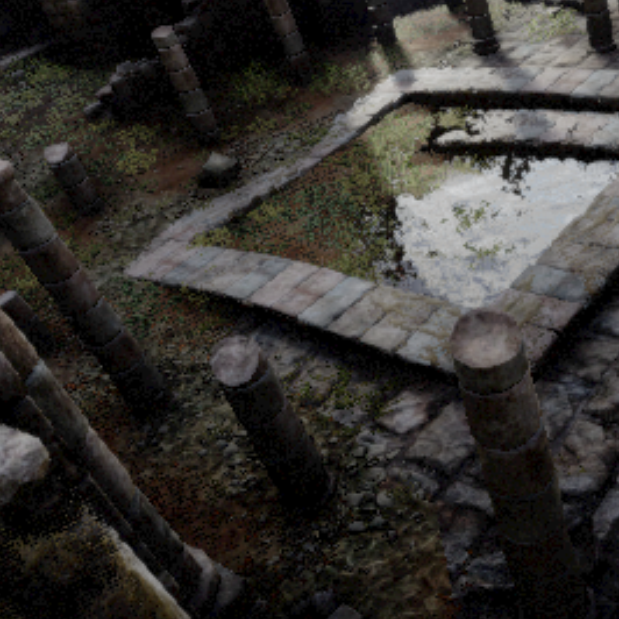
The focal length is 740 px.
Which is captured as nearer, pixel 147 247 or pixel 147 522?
pixel 147 522

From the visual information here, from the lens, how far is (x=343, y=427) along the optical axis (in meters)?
9.76

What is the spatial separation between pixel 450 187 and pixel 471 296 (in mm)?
4329

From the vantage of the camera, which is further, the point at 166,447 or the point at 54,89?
the point at 54,89

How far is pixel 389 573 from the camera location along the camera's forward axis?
24.7 feet

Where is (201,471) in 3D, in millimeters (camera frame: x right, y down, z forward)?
(-1310, 2109, 9852)

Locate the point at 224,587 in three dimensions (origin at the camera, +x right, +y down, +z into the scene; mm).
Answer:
(-696, 2436, 6558)

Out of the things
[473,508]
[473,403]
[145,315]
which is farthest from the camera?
[145,315]

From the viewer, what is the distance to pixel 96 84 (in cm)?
2278

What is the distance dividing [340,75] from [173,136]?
4564mm

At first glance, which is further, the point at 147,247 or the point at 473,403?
the point at 147,247

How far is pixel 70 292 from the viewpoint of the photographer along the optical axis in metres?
10.2

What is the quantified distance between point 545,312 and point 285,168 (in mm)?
9133

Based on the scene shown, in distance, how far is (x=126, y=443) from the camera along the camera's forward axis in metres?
10.8

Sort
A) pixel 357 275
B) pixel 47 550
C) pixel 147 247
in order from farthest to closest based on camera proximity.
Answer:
pixel 147 247, pixel 357 275, pixel 47 550

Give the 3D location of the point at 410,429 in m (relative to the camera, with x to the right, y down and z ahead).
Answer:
(1.31, 1.53, 9.23)

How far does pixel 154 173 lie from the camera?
61.0 feet

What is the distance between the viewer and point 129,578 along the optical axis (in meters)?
4.19

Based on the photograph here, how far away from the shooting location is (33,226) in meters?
9.77

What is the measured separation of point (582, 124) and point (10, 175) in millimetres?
11167

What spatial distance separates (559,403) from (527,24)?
1616 centimetres

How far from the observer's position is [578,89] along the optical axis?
15437mm

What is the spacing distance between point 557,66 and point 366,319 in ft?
34.7
